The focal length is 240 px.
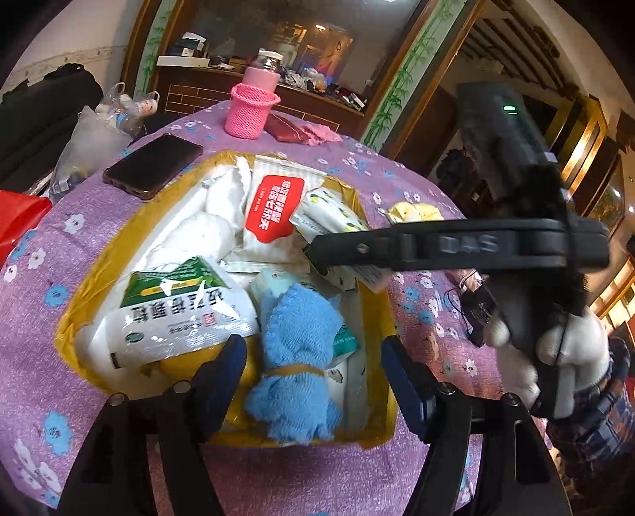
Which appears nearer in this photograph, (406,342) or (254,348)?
(254,348)

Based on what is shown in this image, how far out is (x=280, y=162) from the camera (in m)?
0.224

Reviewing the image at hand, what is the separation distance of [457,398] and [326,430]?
0.053 m

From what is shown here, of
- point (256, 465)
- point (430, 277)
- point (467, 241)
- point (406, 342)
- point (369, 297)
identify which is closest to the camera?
point (467, 241)

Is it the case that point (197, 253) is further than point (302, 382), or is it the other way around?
point (197, 253)

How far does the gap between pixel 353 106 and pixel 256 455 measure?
1.401m

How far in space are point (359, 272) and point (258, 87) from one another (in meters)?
0.403

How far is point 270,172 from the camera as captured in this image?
215mm

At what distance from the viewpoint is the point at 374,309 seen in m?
0.170

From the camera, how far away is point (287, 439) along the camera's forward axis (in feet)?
0.257

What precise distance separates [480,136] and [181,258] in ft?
0.644

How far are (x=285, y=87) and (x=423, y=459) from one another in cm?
132.7

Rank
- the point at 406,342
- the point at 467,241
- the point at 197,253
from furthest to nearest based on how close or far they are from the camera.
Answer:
the point at 406,342 > the point at 197,253 > the point at 467,241

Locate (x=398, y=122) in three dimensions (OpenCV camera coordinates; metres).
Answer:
(0.518, -0.917, 1.214)

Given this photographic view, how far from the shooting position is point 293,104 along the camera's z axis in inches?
39.62

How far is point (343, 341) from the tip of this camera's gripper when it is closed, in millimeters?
26

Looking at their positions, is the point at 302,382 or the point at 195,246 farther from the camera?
the point at 195,246

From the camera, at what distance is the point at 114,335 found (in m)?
0.089

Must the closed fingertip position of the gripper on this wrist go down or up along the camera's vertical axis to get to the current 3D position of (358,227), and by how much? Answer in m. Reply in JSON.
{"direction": "up", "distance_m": 0.062}

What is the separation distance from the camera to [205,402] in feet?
0.219

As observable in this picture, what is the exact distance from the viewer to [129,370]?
10.1cm

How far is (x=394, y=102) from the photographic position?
3.720 ft

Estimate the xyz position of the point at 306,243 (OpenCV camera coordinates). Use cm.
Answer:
(-0.6, -2.4, 18.9)

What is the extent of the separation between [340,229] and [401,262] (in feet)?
0.195

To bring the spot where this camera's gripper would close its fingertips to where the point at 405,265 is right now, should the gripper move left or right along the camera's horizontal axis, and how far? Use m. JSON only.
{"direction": "right", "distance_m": 0.035}

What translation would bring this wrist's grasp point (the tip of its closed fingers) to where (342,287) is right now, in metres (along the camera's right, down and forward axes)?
(0.024, -0.024, 0.069)

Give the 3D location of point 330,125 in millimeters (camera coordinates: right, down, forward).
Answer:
(90, -787, 1122)
